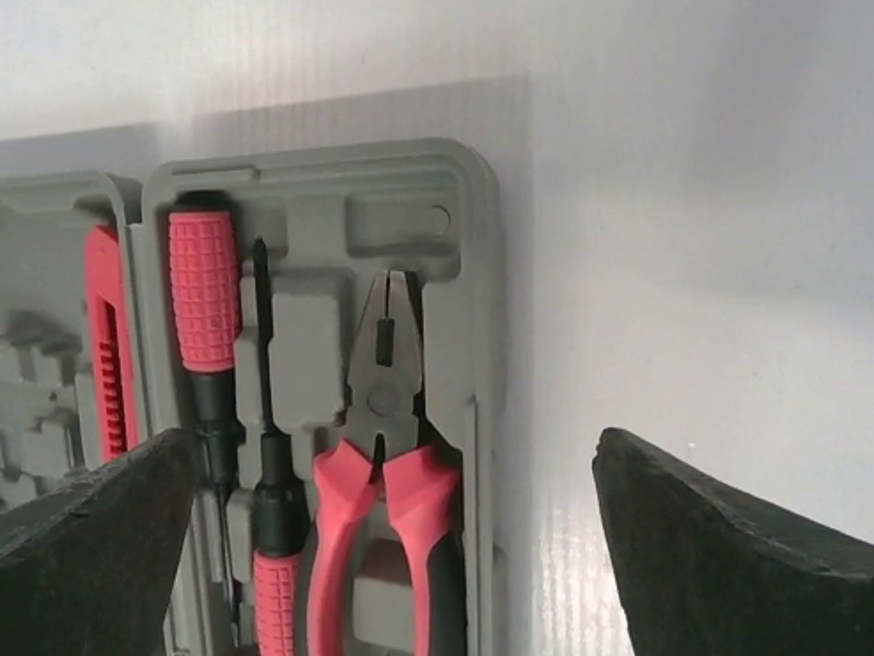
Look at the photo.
To line up with the thick red-handled screwdriver located at (202, 236), the gripper should sidestep left.
With respect to the grey tool case located at (348, 213), the thick red-handled screwdriver located at (202, 236) is positioned to the left in the frame.
The grey tool case located at (348, 213) is the target; the vertical direction the red-handled pliers located at (380, 449) needs to travel in the image is up.
Left/right direction to push the red-handled pliers located at (380, 449) to the thick red-handled screwdriver located at (202, 236): left.
The answer for where the red-handled pliers located at (380, 449) is vertically in the image relative to the thick red-handled screwdriver located at (202, 236) is down.
